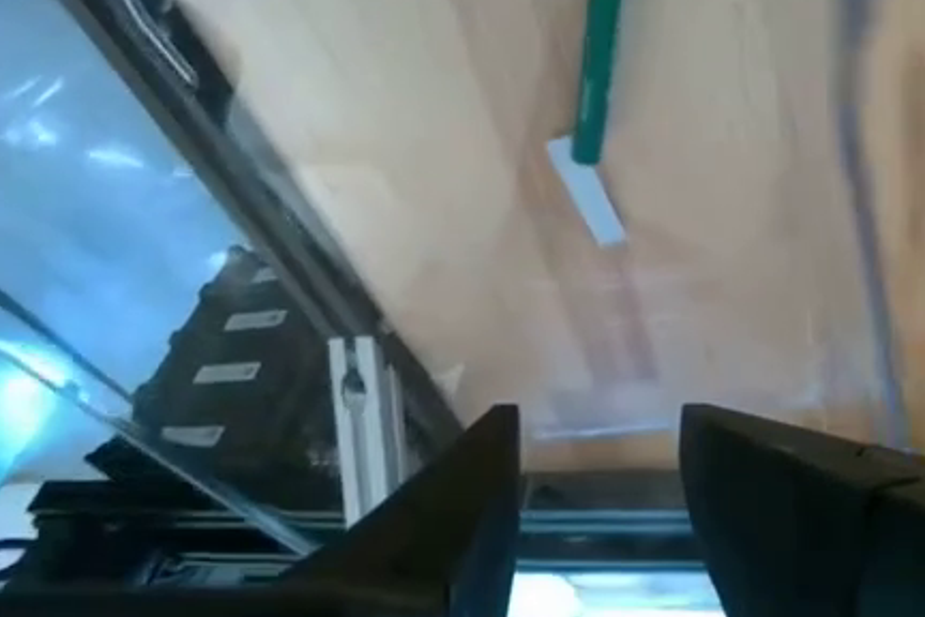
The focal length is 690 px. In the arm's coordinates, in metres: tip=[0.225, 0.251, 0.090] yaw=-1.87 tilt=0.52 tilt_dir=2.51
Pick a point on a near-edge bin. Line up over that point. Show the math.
Near-edge bin: at (191, 256)
Where the gripper would land: (668, 94)
Gap right in the picture ~ -0.169 m
Gap up in the picture ~ -0.083 m
Picture right, in the arm's axes = (cos(yaw), sin(yaw)) = (cos(-1.87), sin(-1.87)) = (-0.295, -0.956)
Picture up, in the arm's axes = (-sin(yaw), cos(yaw)) = (0.956, -0.295)
Move = gap right * picture right + gap up * picture up = -0.169 * (-0.295, -0.956) + (-0.083) * (0.956, -0.295) = (-0.029, 0.186) m
New position = tip + move = (0.225, 0.251) + (-0.029, 0.186) = (0.196, 0.437) m
Length of the move = sqrt((-0.029)**2 + 0.186**2) = 0.188 m
Lined up before the move (within 0.02 m)? 0.188 >= 0.02, so no
